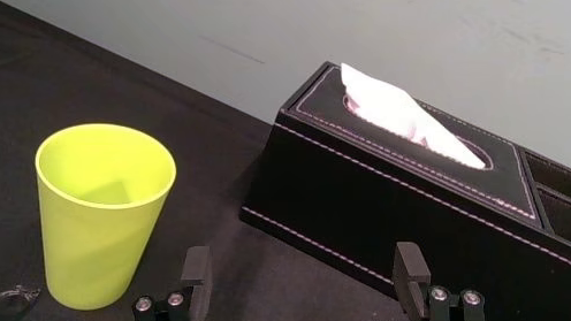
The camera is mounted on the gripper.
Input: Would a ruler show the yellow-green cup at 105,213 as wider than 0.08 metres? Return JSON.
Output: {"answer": false}
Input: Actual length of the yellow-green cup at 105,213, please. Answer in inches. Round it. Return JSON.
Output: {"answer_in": 4}
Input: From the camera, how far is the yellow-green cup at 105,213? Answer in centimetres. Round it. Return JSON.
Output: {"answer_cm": 19}
